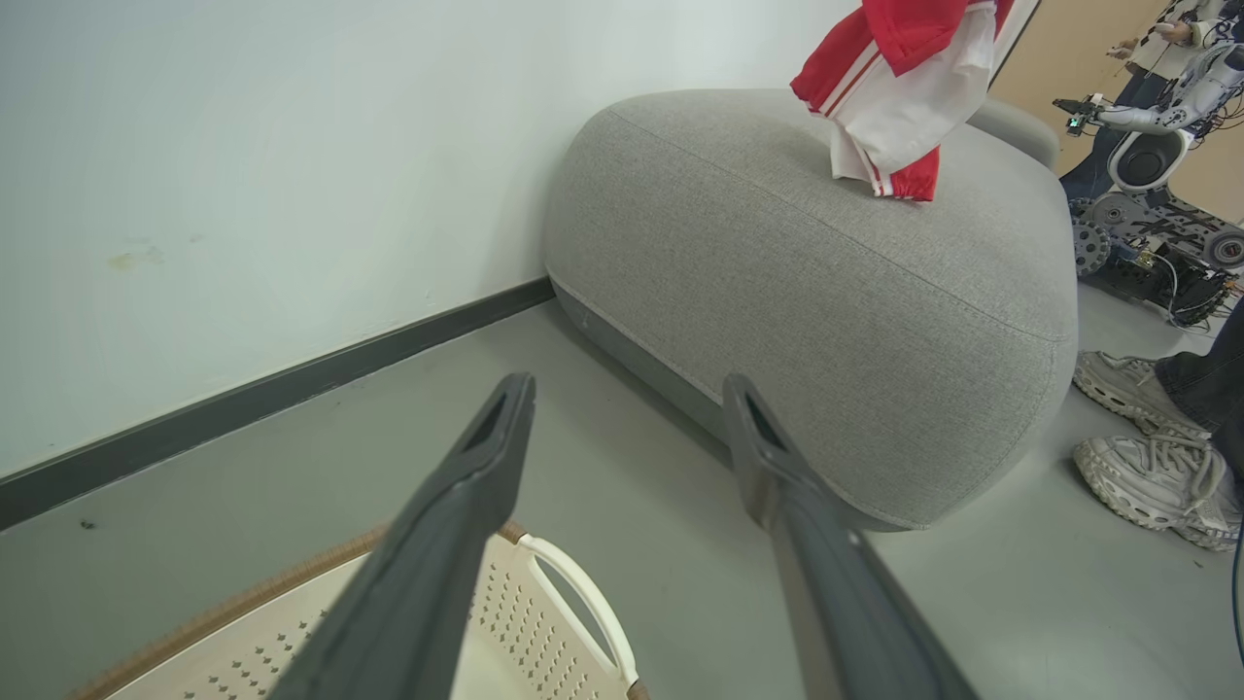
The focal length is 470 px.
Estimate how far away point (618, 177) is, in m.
0.482
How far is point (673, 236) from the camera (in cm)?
46.3
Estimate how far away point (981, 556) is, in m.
0.584
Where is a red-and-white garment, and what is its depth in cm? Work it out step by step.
Pixel: (895, 98)
Opposite edges: (824, 38), (972, 113)
Size in the image = sqrt((972 - 824)^2 + (113 - 38)^2) = 166 px
Actual size: about 13.4 cm
Depth = focal length * actual size / size in the image = 470 * 13.4 / 166 = 37.9 cm
